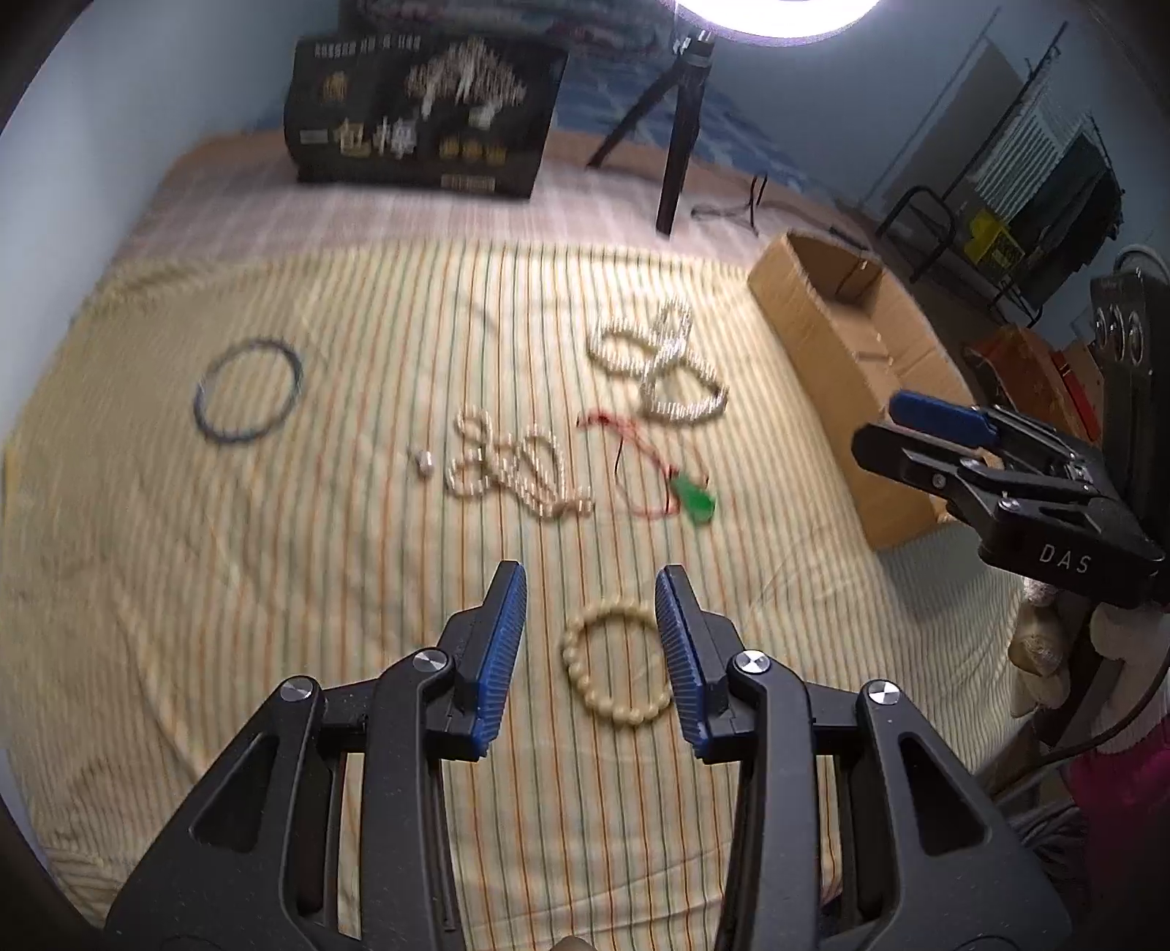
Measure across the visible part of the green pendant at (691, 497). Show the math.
Physical span: about 3.2 cm
Edge pixels: (672, 478), (712, 518)
Apparent span = sqrt((712 - 672)^2 + (518 - 478)^2) = 57 px
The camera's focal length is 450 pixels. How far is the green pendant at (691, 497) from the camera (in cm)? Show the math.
Distance from the camera = focal length * physical span / apparent span = 450 * 3.2 / 57 = 25.3 cm
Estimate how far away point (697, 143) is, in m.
0.583
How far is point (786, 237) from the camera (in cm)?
30.4
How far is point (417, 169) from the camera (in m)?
0.296
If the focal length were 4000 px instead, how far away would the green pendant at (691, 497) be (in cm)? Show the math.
Distance from the camera = focal length * physical span / apparent span = 4000 * 3.2 / 57 = 224.6 cm
